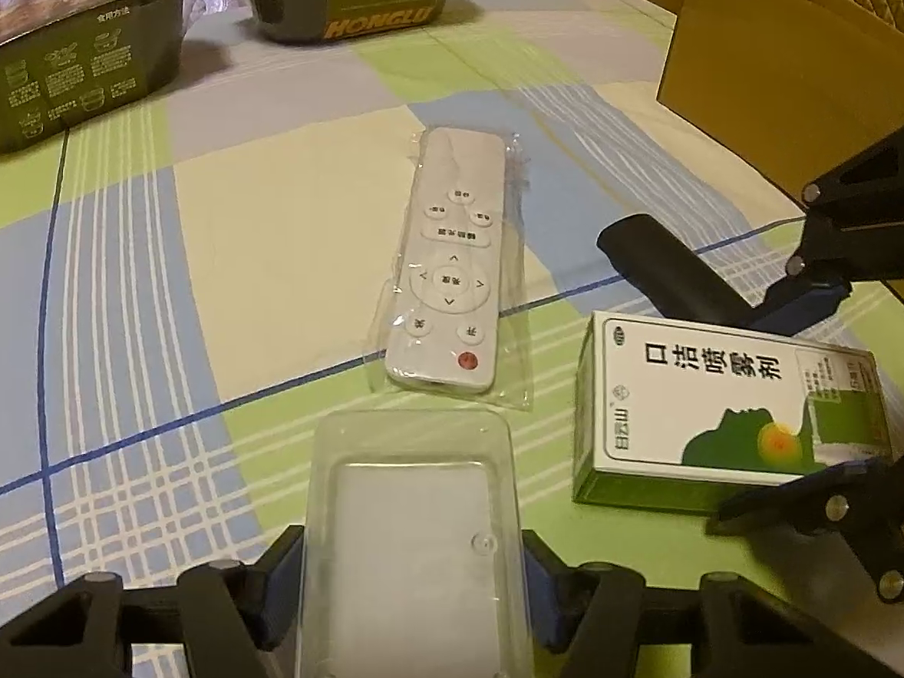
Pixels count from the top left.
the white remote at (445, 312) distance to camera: 211mm
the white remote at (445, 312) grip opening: 38mm
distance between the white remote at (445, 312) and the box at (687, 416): 95mm
